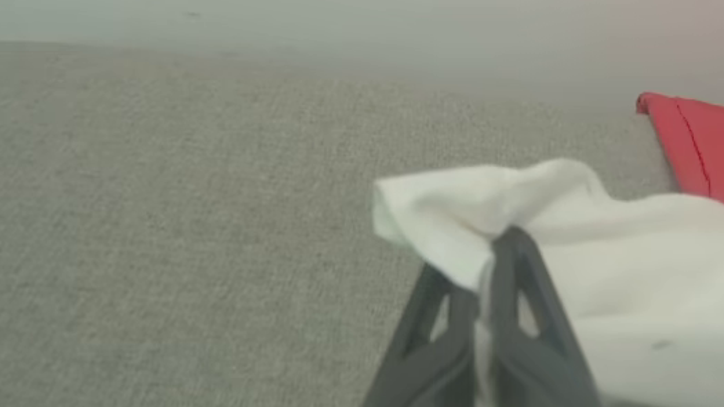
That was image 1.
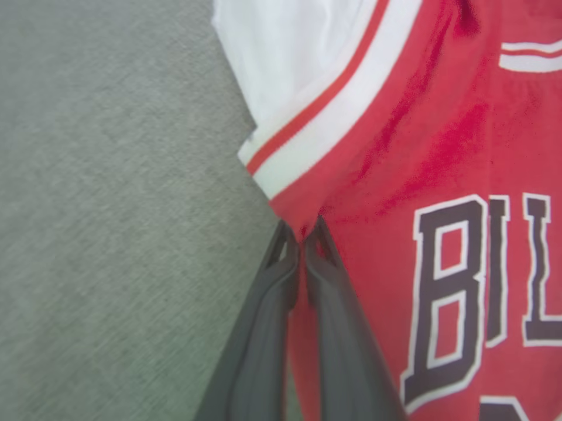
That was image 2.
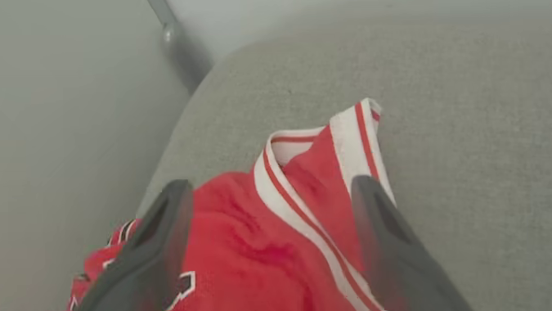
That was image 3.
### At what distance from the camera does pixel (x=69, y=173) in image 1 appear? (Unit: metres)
0.273

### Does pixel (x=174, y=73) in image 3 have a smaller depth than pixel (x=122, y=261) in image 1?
no

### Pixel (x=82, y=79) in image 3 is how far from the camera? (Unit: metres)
0.433

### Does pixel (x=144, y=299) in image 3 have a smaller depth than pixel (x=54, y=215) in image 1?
yes

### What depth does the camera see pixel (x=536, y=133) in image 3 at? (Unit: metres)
0.232

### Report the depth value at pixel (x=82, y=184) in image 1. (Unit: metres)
0.268

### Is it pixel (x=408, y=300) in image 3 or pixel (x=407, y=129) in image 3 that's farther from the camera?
pixel (x=407, y=129) in image 3

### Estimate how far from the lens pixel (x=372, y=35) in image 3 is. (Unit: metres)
0.319

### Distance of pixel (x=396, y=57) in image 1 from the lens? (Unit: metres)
0.480

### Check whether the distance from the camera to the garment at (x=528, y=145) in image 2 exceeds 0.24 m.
no

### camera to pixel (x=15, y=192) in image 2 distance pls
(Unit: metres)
0.128

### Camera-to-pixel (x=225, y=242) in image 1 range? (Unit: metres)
0.242

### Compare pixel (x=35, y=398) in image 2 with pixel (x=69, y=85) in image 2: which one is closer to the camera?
pixel (x=35, y=398) in image 2

